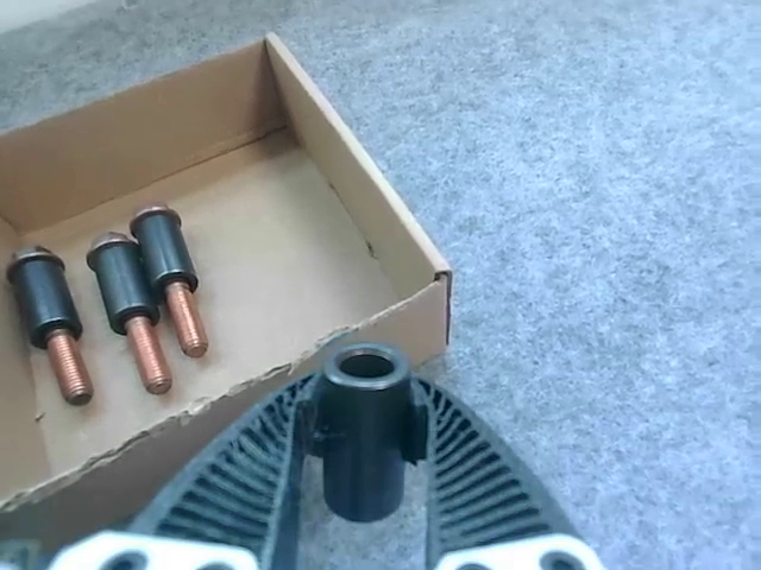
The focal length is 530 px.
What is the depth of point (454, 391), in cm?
19.3
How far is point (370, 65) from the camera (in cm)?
30.3
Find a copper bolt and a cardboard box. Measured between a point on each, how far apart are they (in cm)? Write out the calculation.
Copper bolt: pixel (155, 371), depth ≈ 19.5 cm
Cardboard box: pixel (310, 252), depth ≈ 23.2 cm
Offset in the image plane ≈ 6.8 cm
Depth offset = 23.2 − 19.5 = 3.7 cm
Distance = √(offset in the image plane² + depth offset²) = √(6.8² + 3.7²) = 7.7 cm
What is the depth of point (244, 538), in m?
0.08
